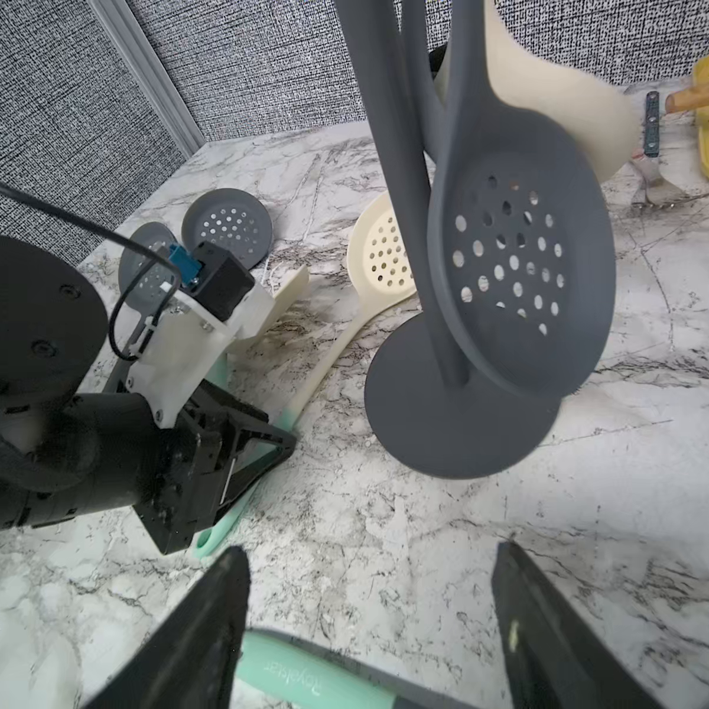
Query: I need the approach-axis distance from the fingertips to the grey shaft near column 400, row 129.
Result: 118 mm
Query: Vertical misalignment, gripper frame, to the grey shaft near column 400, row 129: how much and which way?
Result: 89 mm up
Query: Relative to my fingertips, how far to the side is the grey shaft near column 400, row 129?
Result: 10 mm right
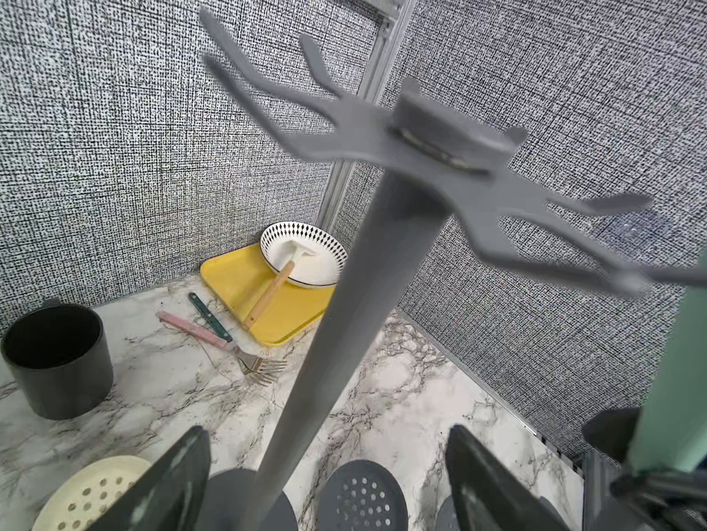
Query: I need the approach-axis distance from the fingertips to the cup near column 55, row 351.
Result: 201 mm
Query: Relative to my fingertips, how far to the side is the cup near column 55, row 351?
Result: 306 mm left
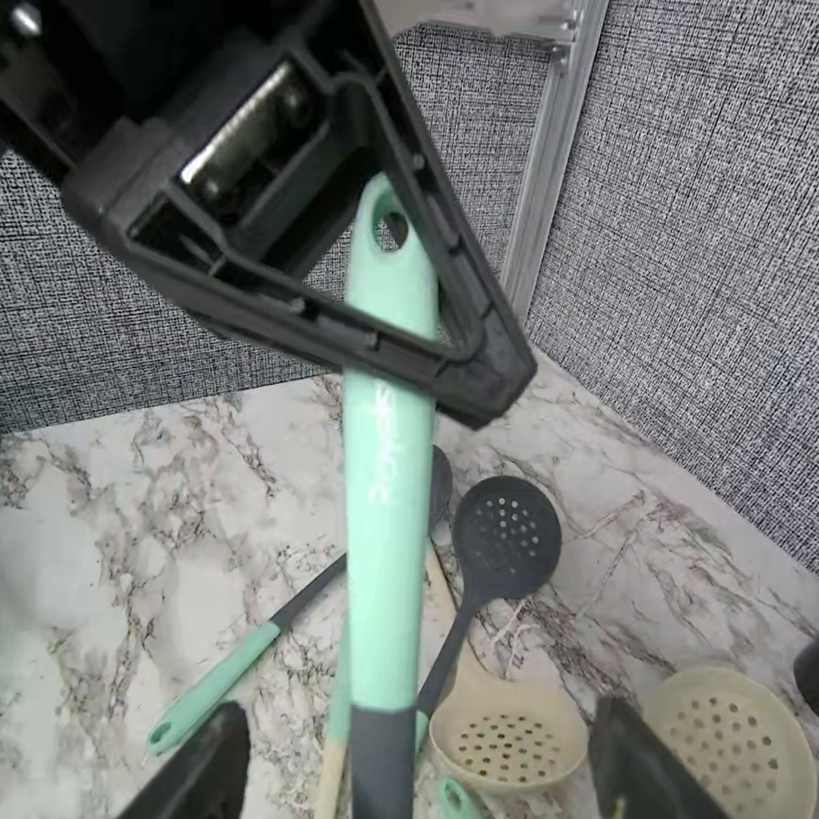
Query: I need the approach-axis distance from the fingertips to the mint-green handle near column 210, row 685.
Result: 190 mm
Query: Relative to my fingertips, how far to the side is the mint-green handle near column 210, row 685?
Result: 154 mm left
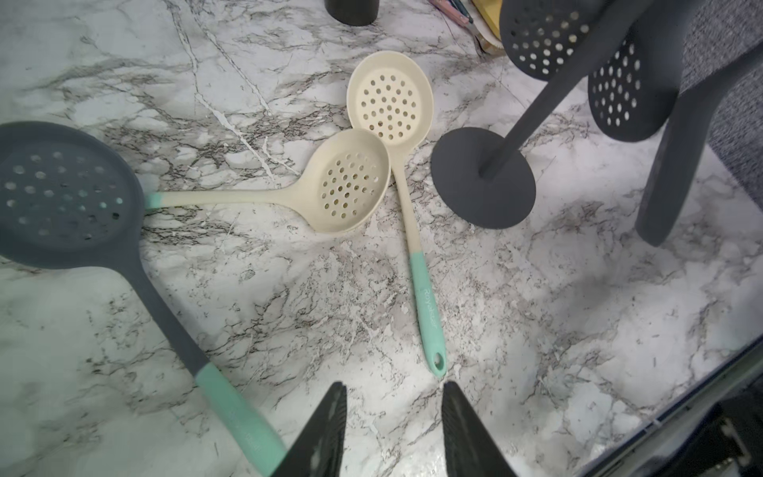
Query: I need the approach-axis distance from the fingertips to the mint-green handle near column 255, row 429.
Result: 51 mm
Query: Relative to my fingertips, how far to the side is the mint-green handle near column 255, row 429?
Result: 96 mm left
